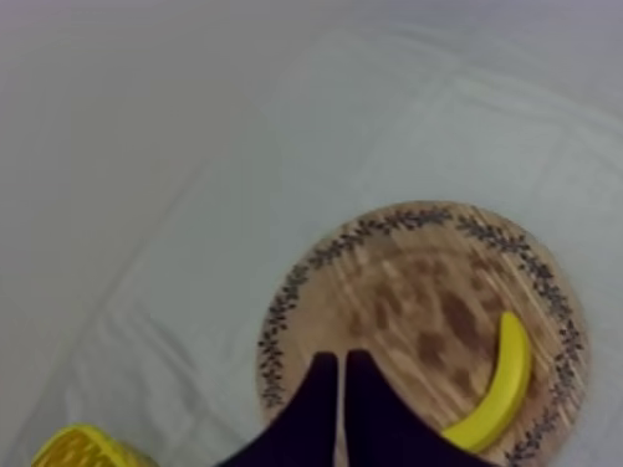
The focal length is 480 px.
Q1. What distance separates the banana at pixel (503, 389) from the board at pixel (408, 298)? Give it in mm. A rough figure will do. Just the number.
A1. 133

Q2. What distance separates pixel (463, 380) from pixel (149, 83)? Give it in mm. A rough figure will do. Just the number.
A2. 452

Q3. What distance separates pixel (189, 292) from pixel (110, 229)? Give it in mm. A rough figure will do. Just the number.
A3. 127

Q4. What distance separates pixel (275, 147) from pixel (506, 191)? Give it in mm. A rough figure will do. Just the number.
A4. 283

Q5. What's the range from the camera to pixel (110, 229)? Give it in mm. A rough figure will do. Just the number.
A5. 551

